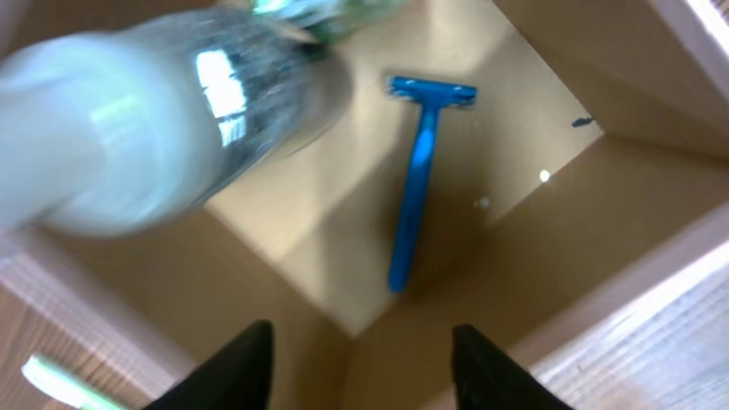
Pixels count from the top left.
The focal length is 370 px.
Under 0.07 m from the camera, the surface at (447, 357)?
(A) No
(B) Yes
=> A
Calculate the distance from the brown floor at (652, 333) to the blue razor at (415, 181).
(A) 0.092 m
(B) 0.052 m
(C) 0.163 m
=> C
Guess how far the brown floor at (652, 333) is from the lens.
(A) 0.454 m
(B) 0.096 m
(C) 0.044 m
(D) 0.209 m
=> D
Distance, the surface at (447, 357) to the surface at (529, 163)?
(A) 0.175 m
(B) 0.104 m
(C) 0.062 m
(D) 0.296 m
=> B
